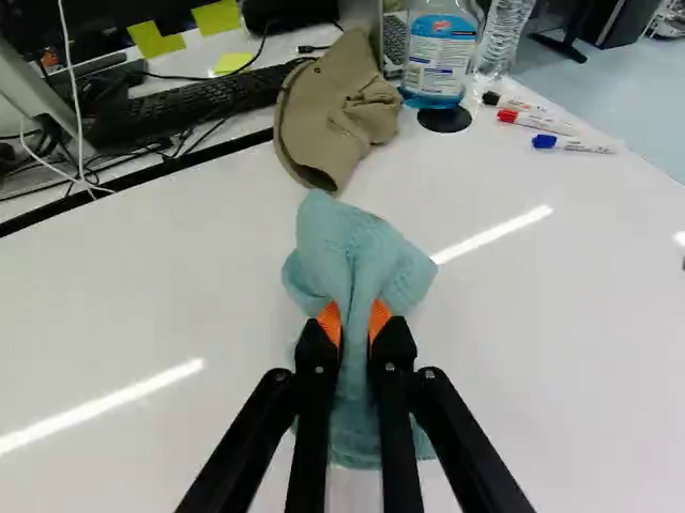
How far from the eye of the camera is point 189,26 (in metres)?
0.411

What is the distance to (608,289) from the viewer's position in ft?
0.859

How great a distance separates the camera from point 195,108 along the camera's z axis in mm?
424

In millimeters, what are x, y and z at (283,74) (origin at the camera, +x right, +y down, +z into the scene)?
(-129, -358, 474)

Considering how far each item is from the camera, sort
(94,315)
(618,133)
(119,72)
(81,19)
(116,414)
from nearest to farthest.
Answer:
(116,414), (94,315), (81,19), (119,72), (618,133)

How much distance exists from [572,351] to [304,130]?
0.440 metres

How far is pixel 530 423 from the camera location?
207 millimetres

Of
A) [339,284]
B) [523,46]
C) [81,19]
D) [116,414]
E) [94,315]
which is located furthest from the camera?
[523,46]

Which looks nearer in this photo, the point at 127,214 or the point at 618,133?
the point at 127,214

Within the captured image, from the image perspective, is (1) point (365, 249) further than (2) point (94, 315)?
No

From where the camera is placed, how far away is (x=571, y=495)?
0.594 feet

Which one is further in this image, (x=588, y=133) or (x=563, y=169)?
(x=588, y=133)

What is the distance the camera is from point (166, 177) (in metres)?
0.391

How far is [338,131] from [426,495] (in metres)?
0.417

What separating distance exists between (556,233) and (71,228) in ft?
2.092

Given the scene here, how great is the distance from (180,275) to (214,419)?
0.169 m

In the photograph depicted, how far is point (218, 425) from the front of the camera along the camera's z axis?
0.715 feet

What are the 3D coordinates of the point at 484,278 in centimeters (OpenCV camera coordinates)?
(14.3, 1.4, 27.6)

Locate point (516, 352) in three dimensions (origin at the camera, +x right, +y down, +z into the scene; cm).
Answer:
(15.3, 8.1, 23.6)

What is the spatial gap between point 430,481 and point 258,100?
576mm

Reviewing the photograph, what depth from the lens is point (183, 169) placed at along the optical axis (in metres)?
0.418

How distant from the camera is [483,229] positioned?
0.309 metres

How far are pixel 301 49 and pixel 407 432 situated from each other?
29.15 inches
